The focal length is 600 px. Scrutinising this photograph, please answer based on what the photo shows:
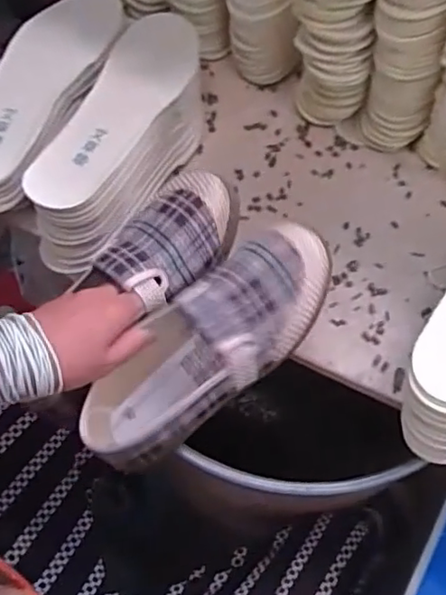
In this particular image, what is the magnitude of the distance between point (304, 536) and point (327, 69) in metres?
0.447

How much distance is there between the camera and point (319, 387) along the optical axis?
1117 millimetres

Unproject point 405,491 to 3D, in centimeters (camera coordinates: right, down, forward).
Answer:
(30.7, 32.5, 97.2)

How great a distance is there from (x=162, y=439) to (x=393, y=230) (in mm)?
298

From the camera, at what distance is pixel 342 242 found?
1.877 ft

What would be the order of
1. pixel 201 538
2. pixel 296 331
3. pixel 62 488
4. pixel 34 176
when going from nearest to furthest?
pixel 296 331, pixel 34 176, pixel 62 488, pixel 201 538

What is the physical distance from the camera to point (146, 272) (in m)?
0.471

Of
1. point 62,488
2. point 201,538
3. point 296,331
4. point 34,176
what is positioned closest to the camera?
point 296,331

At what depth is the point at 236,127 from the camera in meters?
0.640

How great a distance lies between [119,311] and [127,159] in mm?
167

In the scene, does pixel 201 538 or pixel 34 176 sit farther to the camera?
pixel 201 538

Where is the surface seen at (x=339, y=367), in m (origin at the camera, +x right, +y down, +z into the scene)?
(0.102, 0.061, 0.518)

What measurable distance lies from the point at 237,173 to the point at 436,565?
0.402m

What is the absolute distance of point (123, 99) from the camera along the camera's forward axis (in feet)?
1.839

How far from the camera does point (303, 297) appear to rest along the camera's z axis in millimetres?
469

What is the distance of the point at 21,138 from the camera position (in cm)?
56.0

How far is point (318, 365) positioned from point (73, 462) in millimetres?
271

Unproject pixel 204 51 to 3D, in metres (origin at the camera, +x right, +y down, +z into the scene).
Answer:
(-0.019, -0.267, 0.677)

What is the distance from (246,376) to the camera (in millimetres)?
466

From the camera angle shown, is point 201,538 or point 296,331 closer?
point 296,331

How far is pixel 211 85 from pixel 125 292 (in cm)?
30.9

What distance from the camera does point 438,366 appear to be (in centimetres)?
43.7
